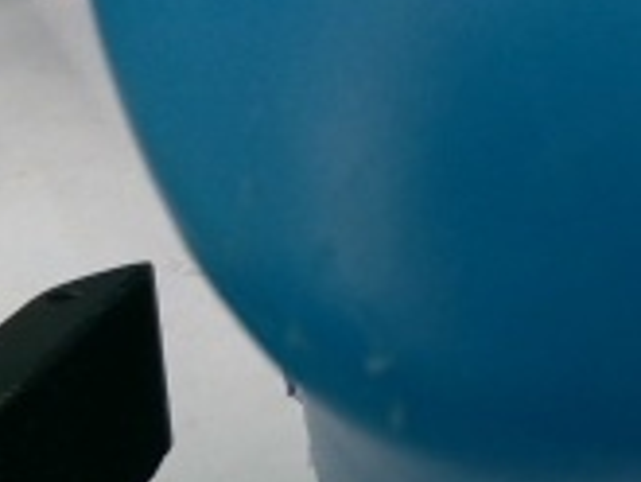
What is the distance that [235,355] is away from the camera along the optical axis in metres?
0.227

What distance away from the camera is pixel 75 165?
11.97 inches

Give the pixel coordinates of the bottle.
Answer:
[596,122]

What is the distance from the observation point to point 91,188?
0.960 feet

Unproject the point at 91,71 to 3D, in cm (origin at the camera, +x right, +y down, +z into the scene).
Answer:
(-8.8, -6.6, 35.0)

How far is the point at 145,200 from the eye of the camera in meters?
0.282

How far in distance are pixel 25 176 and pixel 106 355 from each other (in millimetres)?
231

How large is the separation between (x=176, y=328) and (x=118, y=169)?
82 mm

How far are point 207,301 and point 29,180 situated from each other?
9.6 cm

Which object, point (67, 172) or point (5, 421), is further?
point (67, 172)

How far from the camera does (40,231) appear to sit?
281 mm

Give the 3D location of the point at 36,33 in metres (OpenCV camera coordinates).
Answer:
(-0.119, -0.088, 0.382)

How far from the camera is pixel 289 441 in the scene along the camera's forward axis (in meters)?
0.204

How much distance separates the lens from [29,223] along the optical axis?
284 mm

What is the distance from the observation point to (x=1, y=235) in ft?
0.926

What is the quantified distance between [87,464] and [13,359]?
1.3 centimetres
